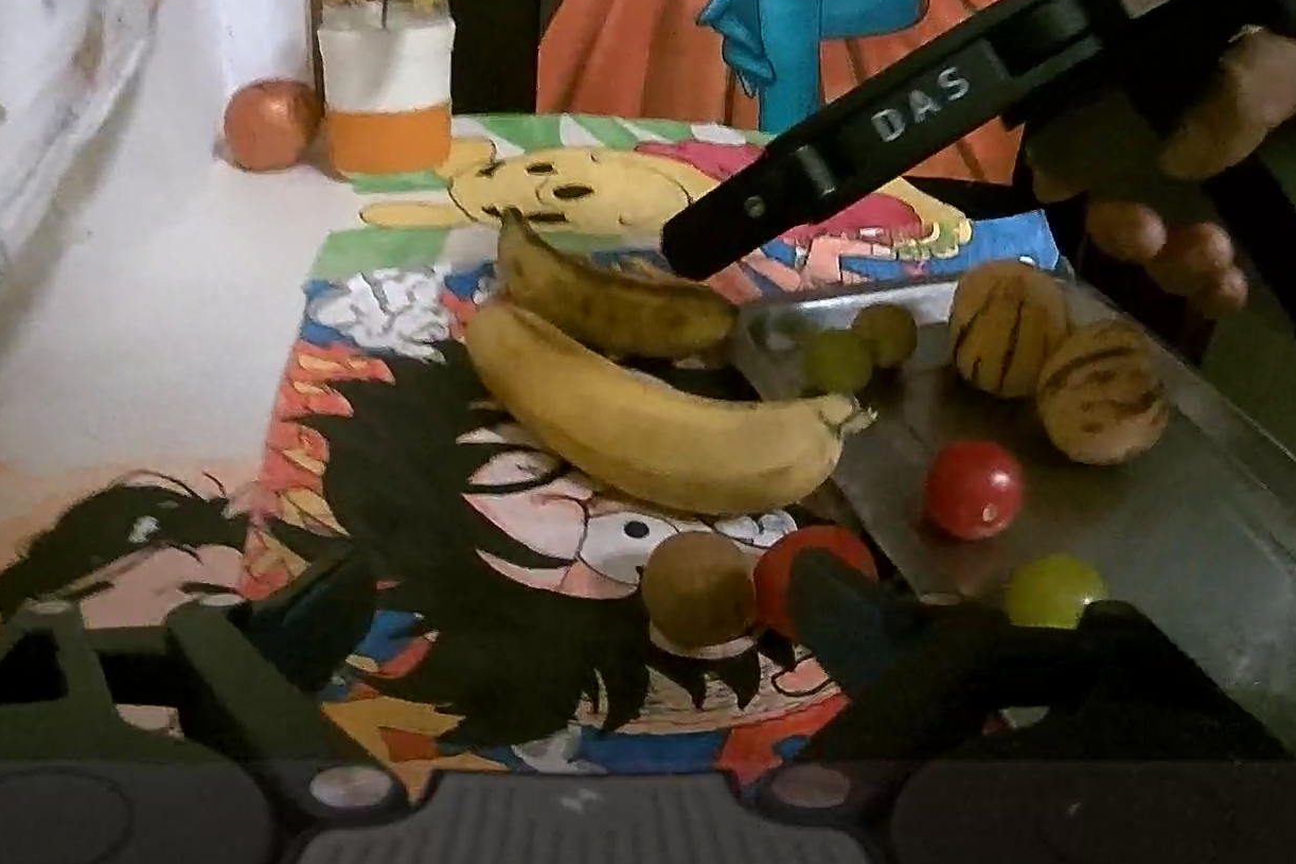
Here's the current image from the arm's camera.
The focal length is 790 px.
Cropping steadily from the left border, which object starts losing pixels first: the brown round fruit @ [700, 597] or the red tomato @ [972, 477]? the brown round fruit
To set a cup down as far from the metal tray @ [1219, 534] as possible, which side of the image should it go on, left or right? left
Is the strip of image to the left of the metal tray @ [1219, 534] narrower than the strip to its right? no
From the camera's spot, on which side of the small brown fruit @ [1007, 310] should I tell someone to look for the brown round fruit @ [700, 597], left or right? left
If I pad the canvas so the small brown fruit @ [1007, 310] ends up centred, which side needs no padding, left or right? left
A rope from the camera is just long enough to reach the brown round fruit @ [700, 597]. Would it reach the small brown fruit @ [1007, 310] too? no
